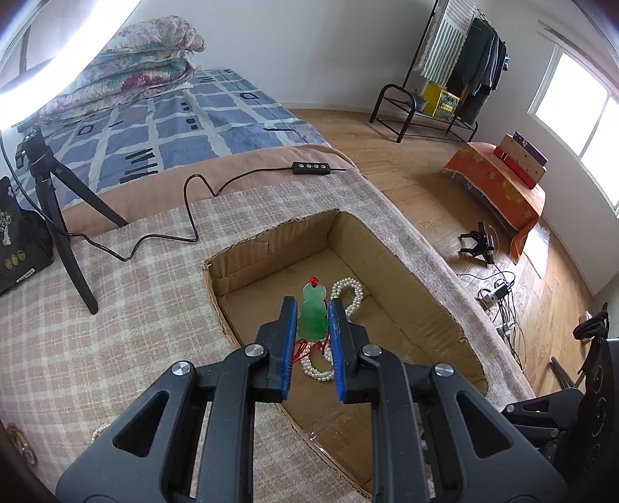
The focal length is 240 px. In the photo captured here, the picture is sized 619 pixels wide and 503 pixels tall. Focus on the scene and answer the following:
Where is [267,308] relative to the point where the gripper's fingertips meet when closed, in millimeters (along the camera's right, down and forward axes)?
(-44, 30, 103)

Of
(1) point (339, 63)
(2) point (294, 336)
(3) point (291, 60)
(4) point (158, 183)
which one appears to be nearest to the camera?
(2) point (294, 336)

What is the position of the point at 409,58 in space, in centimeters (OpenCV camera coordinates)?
(87.8, -165.3, 150.4)

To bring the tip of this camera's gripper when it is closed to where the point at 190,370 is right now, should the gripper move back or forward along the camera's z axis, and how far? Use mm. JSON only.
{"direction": "back", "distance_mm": 66}

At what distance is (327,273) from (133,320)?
227 mm

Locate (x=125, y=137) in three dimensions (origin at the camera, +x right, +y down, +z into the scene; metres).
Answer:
(-0.467, -0.269, 0.419)

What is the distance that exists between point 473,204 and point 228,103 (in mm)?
1469

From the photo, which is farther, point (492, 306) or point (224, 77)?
point (224, 77)

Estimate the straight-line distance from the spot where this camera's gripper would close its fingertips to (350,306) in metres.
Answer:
0.121

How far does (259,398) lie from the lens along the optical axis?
0.067 metres

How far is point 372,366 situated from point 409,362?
0.634ft

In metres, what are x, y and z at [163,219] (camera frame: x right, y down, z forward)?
(-0.199, -0.033, 0.275)

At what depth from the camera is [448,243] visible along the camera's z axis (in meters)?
0.932

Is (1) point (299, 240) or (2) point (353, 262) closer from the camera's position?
(1) point (299, 240)

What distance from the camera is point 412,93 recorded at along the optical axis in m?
1.460

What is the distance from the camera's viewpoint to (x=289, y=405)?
0.578 ft

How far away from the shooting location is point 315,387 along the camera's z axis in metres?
0.191

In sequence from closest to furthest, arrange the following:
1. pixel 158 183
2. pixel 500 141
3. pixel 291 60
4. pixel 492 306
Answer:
1. pixel 158 183
2. pixel 492 306
3. pixel 291 60
4. pixel 500 141

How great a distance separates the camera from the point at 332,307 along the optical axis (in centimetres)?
11.1

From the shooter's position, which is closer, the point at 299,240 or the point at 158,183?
the point at 299,240

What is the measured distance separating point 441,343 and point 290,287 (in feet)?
0.590

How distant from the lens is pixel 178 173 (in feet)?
1.112

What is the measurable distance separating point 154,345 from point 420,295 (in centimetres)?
27.3

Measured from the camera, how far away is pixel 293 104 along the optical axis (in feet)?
4.866

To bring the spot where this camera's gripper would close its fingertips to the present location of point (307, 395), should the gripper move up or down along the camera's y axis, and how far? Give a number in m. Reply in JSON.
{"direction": "down", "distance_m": 0.102}

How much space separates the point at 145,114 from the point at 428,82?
78.68 inches

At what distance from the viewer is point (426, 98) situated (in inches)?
60.91
